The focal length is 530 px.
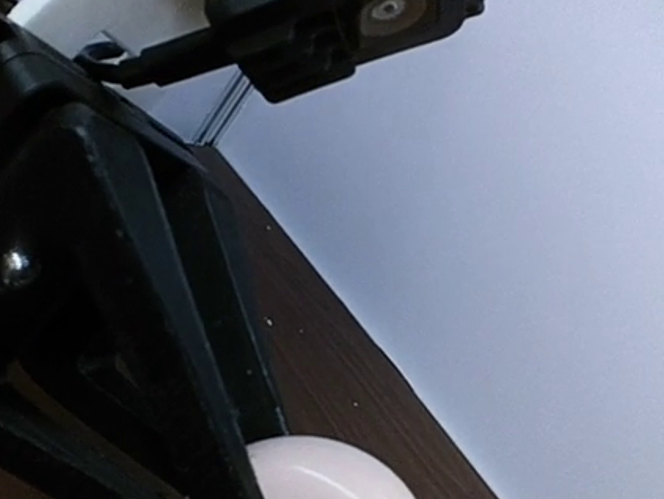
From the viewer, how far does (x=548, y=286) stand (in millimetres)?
640

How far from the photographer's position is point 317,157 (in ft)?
2.68

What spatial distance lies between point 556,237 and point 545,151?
0.11m

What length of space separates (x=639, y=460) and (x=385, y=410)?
343 millimetres

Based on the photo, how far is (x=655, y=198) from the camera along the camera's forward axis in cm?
57.1

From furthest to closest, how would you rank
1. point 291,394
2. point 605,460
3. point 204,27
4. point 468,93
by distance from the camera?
point 468,93 > point 605,460 > point 291,394 > point 204,27

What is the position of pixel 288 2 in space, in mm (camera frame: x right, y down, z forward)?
(-7, -42, 84)

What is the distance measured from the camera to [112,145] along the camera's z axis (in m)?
0.07

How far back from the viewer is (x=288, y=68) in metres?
0.10

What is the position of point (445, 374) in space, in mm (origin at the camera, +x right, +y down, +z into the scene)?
(156, 169, 707)

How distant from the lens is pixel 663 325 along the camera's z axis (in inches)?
22.13

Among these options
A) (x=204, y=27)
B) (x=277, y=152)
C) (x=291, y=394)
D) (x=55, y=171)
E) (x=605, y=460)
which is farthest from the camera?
(x=277, y=152)

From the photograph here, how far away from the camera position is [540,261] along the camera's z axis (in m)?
0.65

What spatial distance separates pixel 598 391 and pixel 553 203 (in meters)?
0.24

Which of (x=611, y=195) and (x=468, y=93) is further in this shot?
(x=468, y=93)

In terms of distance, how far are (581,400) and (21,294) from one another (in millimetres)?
678

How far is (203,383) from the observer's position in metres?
0.07

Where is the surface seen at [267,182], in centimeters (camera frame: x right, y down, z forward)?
(-10.5, -11.0, 86.6)

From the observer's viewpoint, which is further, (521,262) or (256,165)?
(256,165)

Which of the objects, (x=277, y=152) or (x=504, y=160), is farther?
(x=277, y=152)

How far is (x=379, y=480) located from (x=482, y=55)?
705 mm

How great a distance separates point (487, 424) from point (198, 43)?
2.230 ft

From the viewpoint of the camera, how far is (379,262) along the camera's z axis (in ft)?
2.50
